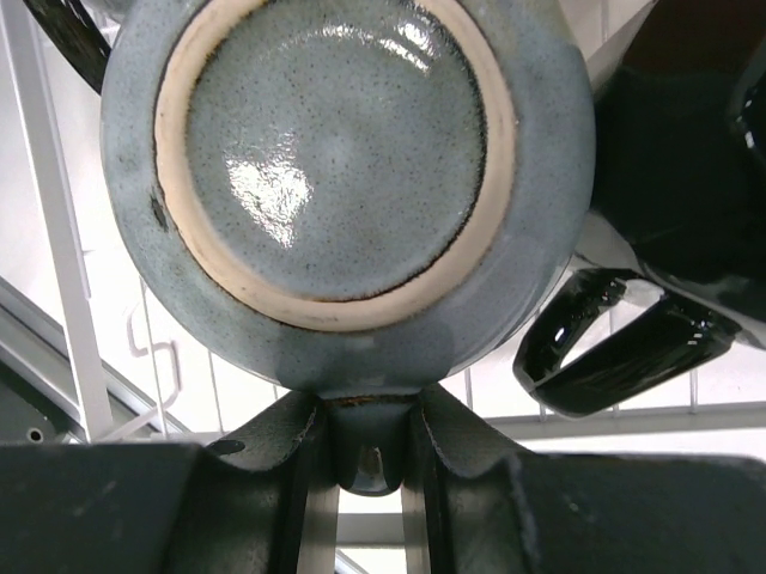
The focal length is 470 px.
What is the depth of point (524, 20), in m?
0.07
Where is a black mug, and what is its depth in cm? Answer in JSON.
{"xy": [676, 218], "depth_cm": 7.5}
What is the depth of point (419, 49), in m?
0.07
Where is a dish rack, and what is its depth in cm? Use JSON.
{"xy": [137, 379], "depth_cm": 25.6}
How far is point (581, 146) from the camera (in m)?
0.08
